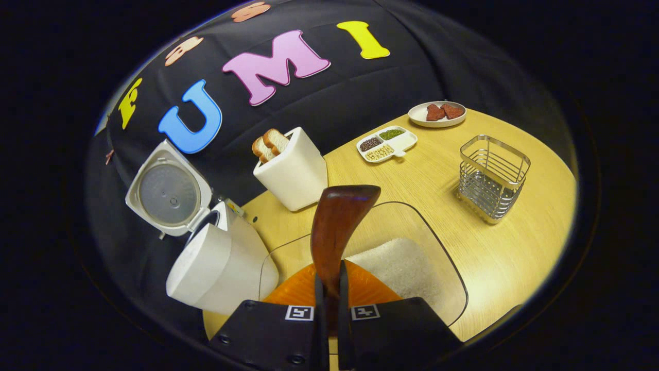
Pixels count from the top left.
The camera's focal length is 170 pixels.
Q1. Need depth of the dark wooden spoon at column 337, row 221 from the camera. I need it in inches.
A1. 3.4

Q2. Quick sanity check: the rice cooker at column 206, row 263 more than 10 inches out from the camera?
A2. no

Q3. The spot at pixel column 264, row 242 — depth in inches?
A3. 15.9

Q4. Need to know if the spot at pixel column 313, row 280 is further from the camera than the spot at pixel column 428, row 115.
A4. no

